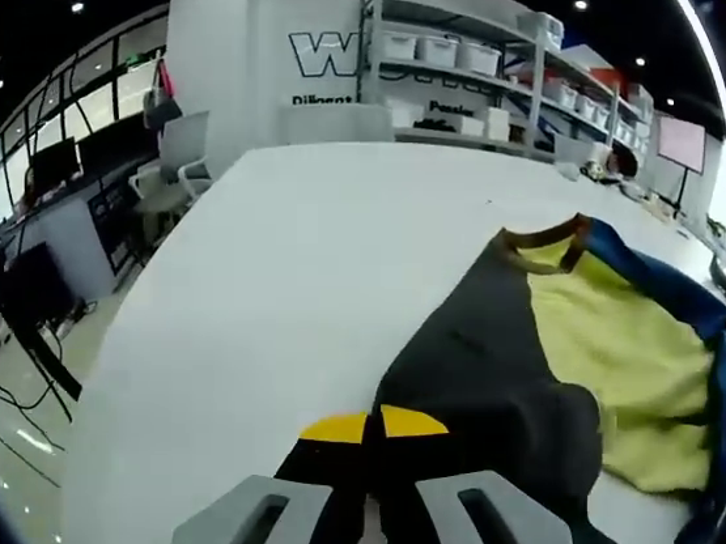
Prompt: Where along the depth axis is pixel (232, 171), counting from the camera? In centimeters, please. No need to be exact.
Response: Approximately 58 cm.

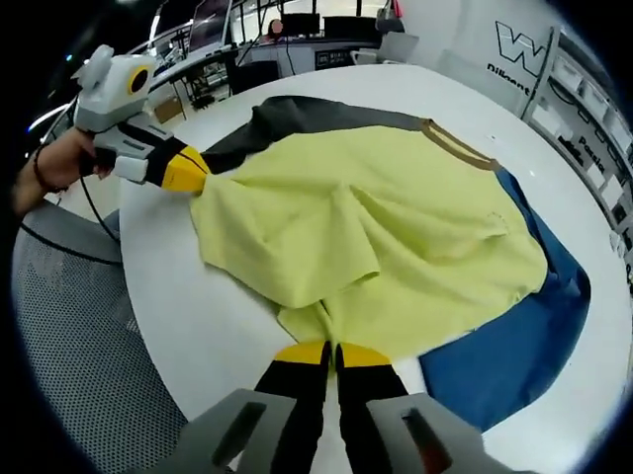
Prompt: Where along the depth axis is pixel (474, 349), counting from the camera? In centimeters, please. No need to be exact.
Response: Approximately 11 cm.

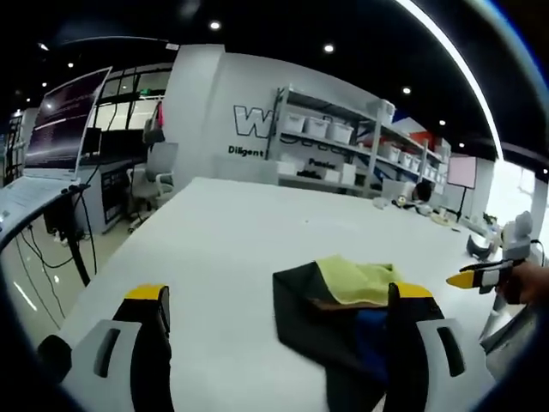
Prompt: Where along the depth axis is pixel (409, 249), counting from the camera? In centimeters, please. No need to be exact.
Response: Approximately 48 cm.

